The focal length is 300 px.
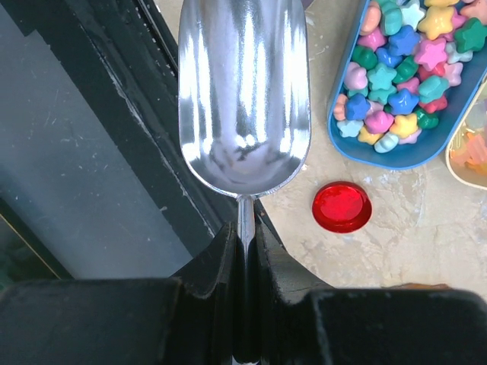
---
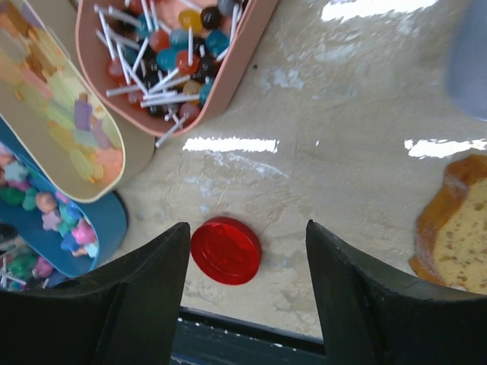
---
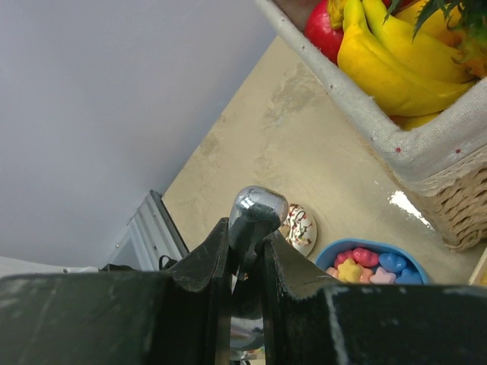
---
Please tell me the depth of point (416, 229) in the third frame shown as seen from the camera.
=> about 28.3 cm
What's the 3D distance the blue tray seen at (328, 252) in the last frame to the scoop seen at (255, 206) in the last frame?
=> about 23.3 cm
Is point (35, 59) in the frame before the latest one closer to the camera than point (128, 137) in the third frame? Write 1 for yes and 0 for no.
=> 1
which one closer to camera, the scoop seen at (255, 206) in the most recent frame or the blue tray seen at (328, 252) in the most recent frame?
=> the scoop
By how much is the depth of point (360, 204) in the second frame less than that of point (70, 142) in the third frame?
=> 30.2 cm
